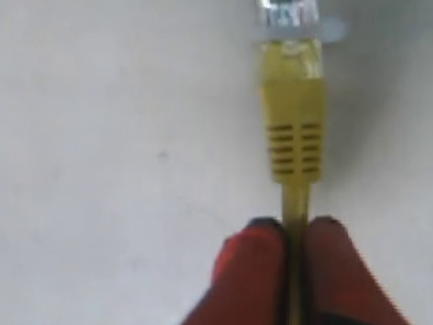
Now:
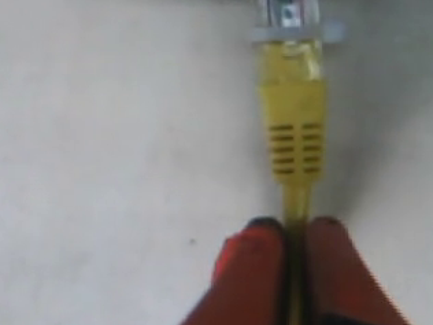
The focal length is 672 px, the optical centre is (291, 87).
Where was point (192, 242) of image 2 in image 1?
[171, 185]
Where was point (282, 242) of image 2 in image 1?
on the gripper
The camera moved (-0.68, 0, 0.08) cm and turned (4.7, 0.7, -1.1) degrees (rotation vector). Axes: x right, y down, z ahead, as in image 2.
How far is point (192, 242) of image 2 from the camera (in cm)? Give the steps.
Same point in image 1: (171, 185)
Lens distortion: small
With the camera's turn undone = (171, 185) rotated by (-4.7, -0.7, 1.1) degrees = (158, 240)
Shift in x = 158 - 192 = -34 px
Pixels from centre = 158 - 291 = -133 px
Depth = (focal length * move right - pixels from centre * move ahead) / shift = (672 * (-0.68) - (-133) * 0.08) / (-34) = (-456.96 - (-10.64)) / (-34) = -446.32 / (-34) = 13.1 cm
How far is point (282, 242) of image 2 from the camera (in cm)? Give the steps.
Same point in image 1: it moves with the camera, so can't triangulate
Depth ~ 10.4 cm
